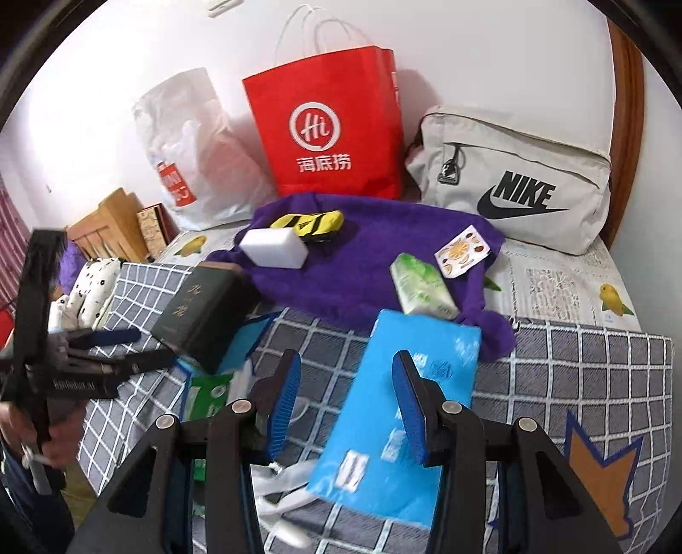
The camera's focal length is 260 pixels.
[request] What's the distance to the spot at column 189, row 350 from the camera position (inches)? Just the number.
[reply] 8.9
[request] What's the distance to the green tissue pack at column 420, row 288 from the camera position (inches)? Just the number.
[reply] 9.3
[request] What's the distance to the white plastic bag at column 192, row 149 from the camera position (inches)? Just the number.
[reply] 13.4
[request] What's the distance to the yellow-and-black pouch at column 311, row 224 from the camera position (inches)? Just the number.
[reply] 15.0
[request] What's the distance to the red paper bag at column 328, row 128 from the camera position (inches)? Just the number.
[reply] 13.6
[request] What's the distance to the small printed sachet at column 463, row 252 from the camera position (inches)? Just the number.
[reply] 11.5
